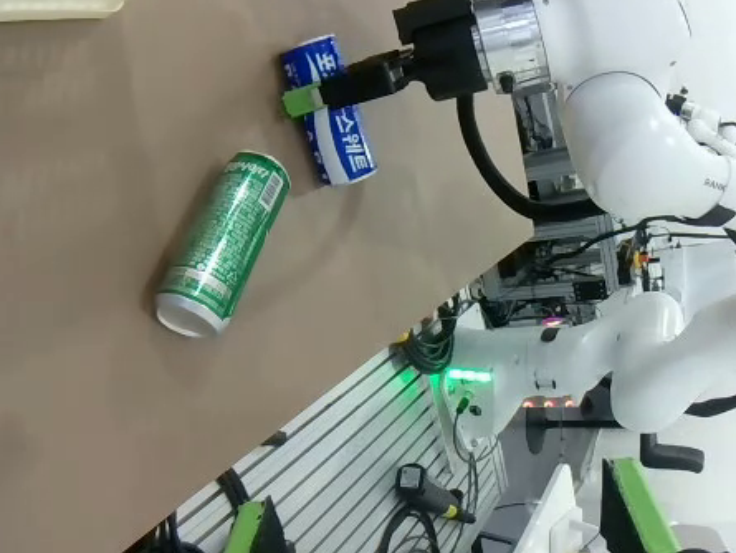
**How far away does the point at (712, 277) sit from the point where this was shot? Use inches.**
Close to 101 in.

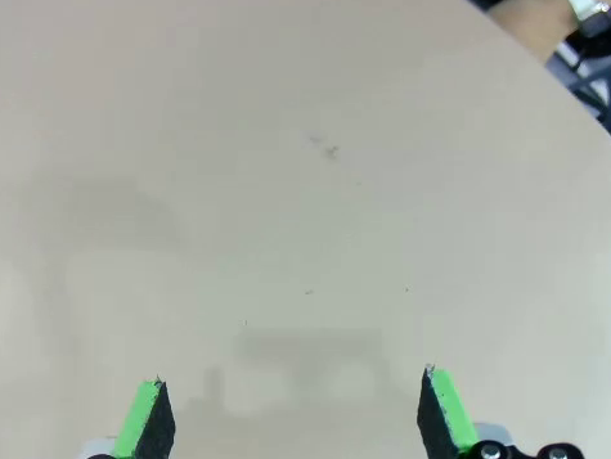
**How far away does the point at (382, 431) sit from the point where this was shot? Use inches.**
Close to 10 in.

